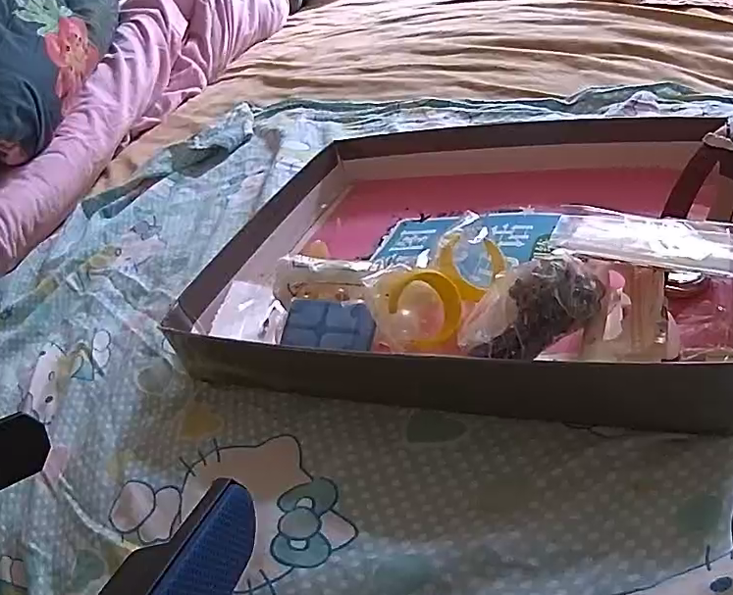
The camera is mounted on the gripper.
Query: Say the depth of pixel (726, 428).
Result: 20.4 centimeters.
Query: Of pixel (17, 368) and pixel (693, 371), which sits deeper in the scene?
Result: Pixel (17, 368).
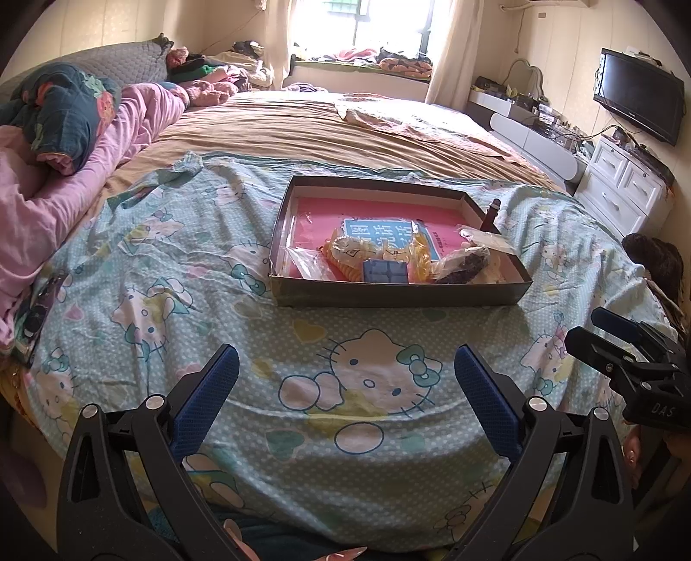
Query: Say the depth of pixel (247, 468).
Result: 14.8 centimeters.
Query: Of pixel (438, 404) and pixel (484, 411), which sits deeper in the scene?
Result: Pixel (438, 404).
